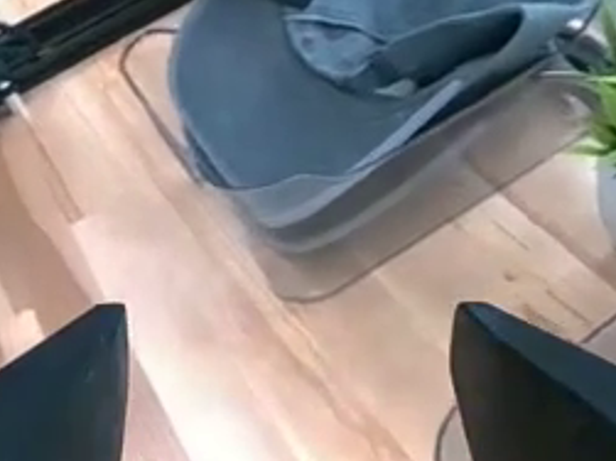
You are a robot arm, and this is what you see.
(1) What's the depth of point <42, 187> in this frame? Report lengths in cm.
Solution: 55.3 centimetres.
(2) Which is further off, point <433, 18> or point <442, 391>?
Solution: Point <433, 18>.
(3) Between point <62, 136> and point <489, 268>, which is at greater depth?
Solution: Point <62, 136>.
(4) Measure how far point <489, 268> and point <433, 18> are from each other. Report lengths in cm.
Solution: 15.7 centimetres.
(5) Tell me if point <209, 449> is nearer to the camera than 24 centimetres. (Y/N)
Solution: N.
(6) From the viewpoint of this shot, is point <393, 422> under 100 centimetres away? (Y/N)
Solution: Y.
